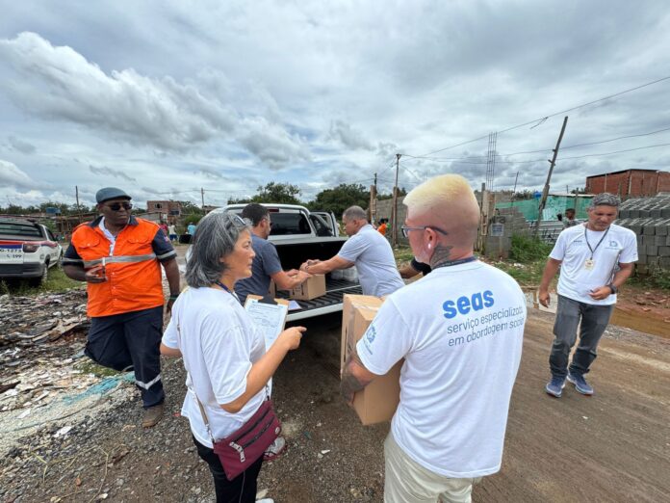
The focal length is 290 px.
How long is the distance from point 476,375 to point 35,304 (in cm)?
824

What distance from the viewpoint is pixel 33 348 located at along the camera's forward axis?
407 centimetres

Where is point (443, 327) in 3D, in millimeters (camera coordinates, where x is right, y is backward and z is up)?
(339, -912, -236)

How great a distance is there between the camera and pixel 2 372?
11.3 feet

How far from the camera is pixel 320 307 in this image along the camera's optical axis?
3029 mm

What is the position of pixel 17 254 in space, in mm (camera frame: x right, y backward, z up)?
(-6826, -6273, -73)

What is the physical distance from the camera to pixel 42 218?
20.1 meters

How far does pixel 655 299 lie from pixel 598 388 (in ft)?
17.7

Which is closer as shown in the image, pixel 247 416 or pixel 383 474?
pixel 247 416

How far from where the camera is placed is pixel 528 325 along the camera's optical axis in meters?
4.76

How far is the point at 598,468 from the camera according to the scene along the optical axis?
2062 millimetres

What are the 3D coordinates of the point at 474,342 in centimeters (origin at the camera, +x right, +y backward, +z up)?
(45, -93, -29)

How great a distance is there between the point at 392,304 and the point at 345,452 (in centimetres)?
183

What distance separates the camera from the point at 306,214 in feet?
18.1

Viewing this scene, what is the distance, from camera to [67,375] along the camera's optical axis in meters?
3.37

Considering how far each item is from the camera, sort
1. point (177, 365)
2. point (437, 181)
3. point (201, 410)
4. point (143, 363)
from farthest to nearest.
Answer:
1. point (177, 365)
2. point (143, 363)
3. point (201, 410)
4. point (437, 181)

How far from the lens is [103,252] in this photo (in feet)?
7.95

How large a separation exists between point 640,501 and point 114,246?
4145 millimetres

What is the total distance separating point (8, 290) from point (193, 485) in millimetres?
8029

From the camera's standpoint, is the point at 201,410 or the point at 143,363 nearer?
the point at 201,410

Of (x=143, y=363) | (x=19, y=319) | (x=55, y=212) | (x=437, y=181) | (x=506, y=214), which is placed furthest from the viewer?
(x=55, y=212)

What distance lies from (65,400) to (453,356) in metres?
3.80

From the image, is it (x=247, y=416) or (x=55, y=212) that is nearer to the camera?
(x=247, y=416)
